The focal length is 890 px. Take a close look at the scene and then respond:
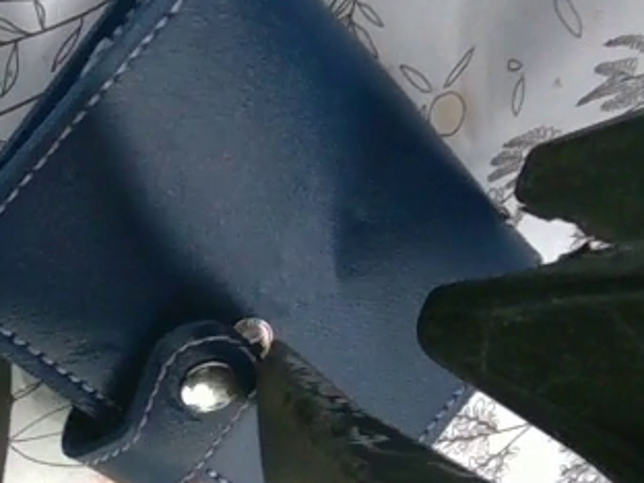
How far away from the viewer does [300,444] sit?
0.106 metres

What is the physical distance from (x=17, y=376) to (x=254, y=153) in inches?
2.21

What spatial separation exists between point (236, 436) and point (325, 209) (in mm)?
42

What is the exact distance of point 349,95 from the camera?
14.6 centimetres

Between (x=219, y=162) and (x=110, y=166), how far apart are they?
0.018 metres

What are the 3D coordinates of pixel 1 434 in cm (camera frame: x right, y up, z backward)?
(-4.8, -2.9, -12.6)

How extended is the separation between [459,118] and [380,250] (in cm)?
4.2

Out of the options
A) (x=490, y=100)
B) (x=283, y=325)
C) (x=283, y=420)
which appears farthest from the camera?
(x=490, y=100)

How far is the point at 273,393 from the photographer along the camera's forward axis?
0.127 meters

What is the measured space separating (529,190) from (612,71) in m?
0.043

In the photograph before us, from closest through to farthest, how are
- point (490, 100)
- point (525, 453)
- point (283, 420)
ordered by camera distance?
point (283, 420) < point (490, 100) < point (525, 453)

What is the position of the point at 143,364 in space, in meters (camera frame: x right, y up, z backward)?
(-0.029, -0.020, -0.140)

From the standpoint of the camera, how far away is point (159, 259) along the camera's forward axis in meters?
0.136

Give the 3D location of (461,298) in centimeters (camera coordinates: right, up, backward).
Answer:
(1.9, -0.8, -13.6)

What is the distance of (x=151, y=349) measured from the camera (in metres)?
0.140

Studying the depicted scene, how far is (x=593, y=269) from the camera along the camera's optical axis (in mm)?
125

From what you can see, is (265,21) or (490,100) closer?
(265,21)

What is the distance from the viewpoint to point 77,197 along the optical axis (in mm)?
126

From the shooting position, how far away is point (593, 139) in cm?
17.3

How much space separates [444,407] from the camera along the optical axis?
0.180 metres

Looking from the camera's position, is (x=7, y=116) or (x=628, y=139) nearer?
(x=7, y=116)

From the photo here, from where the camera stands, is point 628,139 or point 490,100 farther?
point 490,100

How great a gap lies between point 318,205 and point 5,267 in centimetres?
5.2
